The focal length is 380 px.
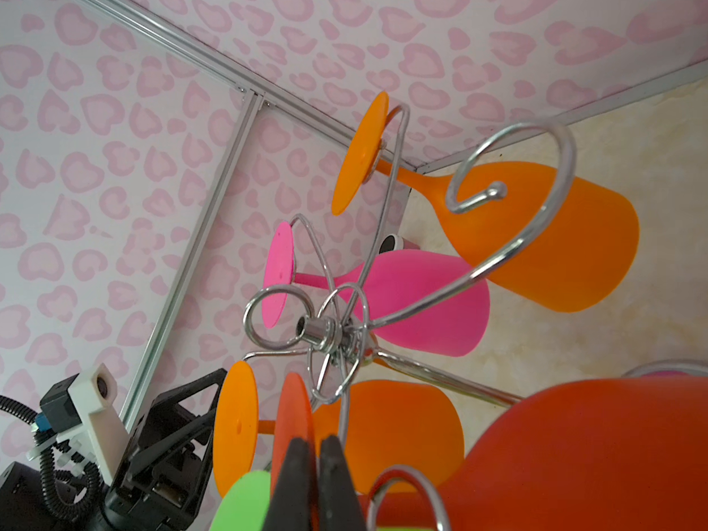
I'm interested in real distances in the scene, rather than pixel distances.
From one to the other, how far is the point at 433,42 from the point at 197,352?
26.22 inches

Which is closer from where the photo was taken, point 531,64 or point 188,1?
point 531,64

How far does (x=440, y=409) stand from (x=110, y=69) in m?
0.784

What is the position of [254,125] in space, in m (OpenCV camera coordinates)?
(-0.216, -0.283, 0.783)

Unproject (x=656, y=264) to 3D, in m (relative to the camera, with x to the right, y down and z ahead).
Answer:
(0.287, -0.003, 0.403)

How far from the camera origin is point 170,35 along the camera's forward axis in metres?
0.676

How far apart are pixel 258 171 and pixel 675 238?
66.4 cm

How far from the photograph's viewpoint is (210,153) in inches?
29.38

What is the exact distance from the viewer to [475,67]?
0.556 meters

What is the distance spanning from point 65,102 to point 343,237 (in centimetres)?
60.9

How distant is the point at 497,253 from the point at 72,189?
2.576ft

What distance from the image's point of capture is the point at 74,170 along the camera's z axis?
644 mm

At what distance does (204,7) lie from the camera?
0.610 m

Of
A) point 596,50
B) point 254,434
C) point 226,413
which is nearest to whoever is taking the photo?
point 254,434

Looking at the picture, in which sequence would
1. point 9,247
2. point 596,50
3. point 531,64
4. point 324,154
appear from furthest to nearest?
point 324,154
point 9,247
point 531,64
point 596,50

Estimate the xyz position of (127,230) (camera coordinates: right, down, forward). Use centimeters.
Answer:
(-44.1, -6.3, 68.7)

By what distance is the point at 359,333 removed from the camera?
18.8 centimetres

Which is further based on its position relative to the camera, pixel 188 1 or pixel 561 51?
pixel 188 1

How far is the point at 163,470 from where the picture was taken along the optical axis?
296 millimetres

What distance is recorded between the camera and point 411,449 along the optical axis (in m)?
0.278

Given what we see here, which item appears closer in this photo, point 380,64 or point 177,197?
point 380,64

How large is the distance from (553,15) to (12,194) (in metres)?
0.863

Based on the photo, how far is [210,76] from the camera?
737 mm
